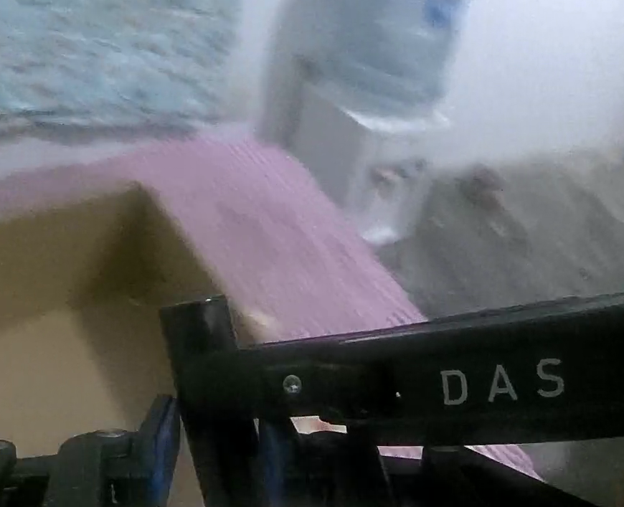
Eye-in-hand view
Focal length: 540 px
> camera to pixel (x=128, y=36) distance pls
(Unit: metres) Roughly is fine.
0.89 metres
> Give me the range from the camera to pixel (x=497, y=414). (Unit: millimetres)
73 millimetres
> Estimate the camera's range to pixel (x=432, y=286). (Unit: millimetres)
1263 millimetres
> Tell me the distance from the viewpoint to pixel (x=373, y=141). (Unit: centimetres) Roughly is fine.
107 centimetres
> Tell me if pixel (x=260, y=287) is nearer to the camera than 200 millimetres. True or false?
false
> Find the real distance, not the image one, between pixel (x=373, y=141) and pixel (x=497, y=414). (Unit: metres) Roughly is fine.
1.03 metres
